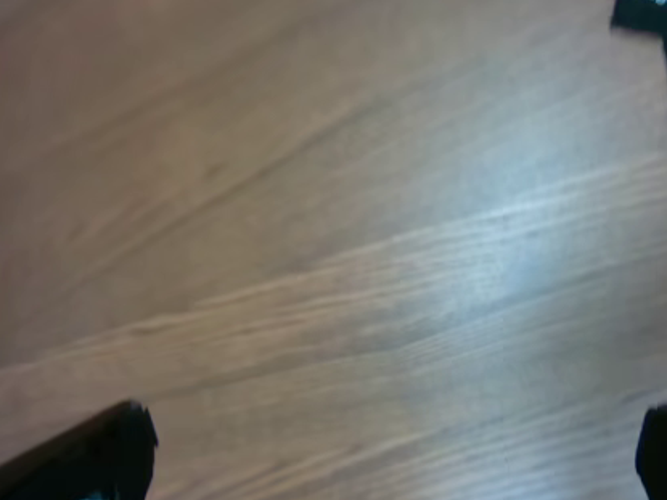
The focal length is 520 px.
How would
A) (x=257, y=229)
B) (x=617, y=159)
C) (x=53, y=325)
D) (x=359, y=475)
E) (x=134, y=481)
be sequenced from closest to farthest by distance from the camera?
(x=134, y=481) → (x=617, y=159) → (x=359, y=475) → (x=257, y=229) → (x=53, y=325)

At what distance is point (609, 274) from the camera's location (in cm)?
36.9

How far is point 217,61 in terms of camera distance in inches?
20.15

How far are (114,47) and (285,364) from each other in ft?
1.222

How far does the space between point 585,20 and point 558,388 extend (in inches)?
11.13

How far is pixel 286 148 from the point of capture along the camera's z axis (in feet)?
1.583

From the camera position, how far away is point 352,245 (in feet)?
1.499

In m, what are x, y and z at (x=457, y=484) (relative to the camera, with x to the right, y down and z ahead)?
(0.103, 0.193, 0.422)

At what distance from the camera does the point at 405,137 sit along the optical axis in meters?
0.434

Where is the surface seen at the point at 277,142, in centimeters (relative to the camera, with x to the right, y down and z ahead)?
(-5.0, -9.9, 48.6)

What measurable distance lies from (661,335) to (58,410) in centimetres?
60.5

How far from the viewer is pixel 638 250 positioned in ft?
1.181

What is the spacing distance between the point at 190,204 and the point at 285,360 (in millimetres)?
179

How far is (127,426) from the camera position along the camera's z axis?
0.301 feet

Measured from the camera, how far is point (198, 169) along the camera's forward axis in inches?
20.63

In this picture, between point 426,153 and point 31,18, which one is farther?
point 31,18

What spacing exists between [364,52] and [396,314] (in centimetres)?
22.7

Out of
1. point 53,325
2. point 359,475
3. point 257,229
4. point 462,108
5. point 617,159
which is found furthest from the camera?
point 53,325

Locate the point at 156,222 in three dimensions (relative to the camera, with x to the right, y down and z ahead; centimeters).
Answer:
(-17.5, -2.8, 54.7)

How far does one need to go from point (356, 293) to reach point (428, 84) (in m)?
0.188

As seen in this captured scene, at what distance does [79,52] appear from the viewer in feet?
1.923

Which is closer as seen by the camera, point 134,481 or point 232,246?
point 134,481
